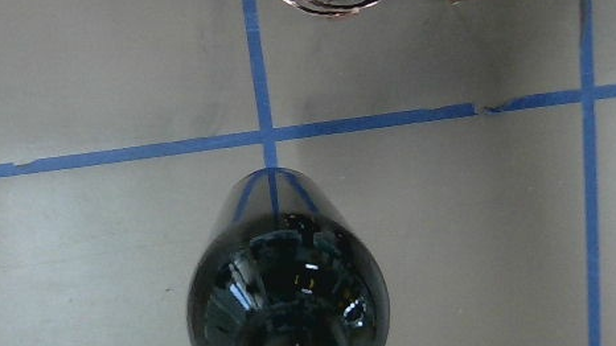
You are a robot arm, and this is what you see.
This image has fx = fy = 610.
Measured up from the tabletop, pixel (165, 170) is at 0.000 m.
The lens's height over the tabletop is 0.449 m.
